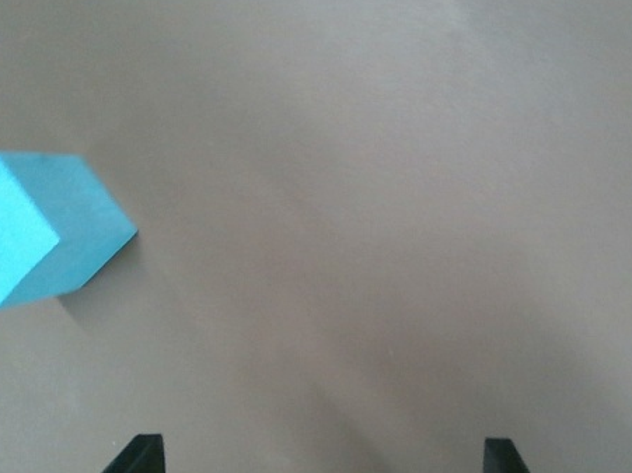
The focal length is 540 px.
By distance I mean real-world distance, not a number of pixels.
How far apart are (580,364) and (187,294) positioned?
8.92 inches

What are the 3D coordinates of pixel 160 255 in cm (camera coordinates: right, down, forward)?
(-9.3, 1.2, 33.5)

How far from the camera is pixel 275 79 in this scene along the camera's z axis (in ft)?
0.99

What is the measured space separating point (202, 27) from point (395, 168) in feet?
0.44

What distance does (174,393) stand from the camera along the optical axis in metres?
0.34

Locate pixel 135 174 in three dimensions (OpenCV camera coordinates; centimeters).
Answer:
(-10.7, -3.7, 33.5)

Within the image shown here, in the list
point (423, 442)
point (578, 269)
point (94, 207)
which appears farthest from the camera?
point (94, 207)

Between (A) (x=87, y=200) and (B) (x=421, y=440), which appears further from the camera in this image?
(A) (x=87, y=200)

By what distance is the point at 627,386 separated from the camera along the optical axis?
26.5 cm

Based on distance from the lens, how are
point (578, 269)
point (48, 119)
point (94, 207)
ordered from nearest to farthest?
1. point (578, 269)
2. point (94, 207)
3. point (48, 119)

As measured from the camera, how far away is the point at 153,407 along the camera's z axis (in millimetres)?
348

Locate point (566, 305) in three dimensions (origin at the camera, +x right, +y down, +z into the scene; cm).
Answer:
(13.0, 3.6, 26.9)

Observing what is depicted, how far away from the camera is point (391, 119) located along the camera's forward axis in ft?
0.94

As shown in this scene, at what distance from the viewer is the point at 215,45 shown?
312mm

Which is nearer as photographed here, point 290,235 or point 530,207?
point 530,207

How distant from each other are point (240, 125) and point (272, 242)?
6.9 centimetres

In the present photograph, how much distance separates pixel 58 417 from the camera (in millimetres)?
370

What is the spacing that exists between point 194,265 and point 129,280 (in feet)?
0.15

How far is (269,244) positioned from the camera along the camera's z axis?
1.030ft

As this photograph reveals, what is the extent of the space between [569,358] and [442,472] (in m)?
0.10

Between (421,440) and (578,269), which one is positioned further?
(421,440)

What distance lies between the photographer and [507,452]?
0.429ft

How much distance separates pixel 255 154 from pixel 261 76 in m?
0.04
